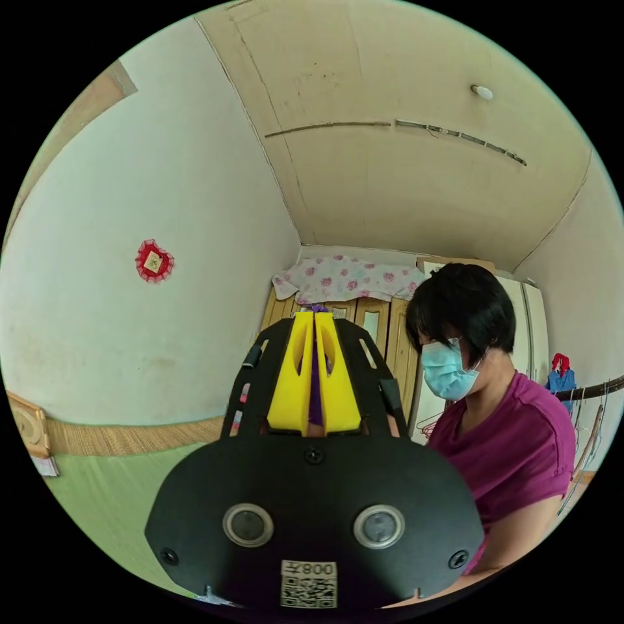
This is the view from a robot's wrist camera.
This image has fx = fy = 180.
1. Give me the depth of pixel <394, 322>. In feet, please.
8
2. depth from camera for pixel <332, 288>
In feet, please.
9
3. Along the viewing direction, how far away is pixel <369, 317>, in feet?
9
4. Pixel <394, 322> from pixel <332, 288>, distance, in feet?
3
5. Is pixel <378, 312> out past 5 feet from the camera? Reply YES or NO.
YES
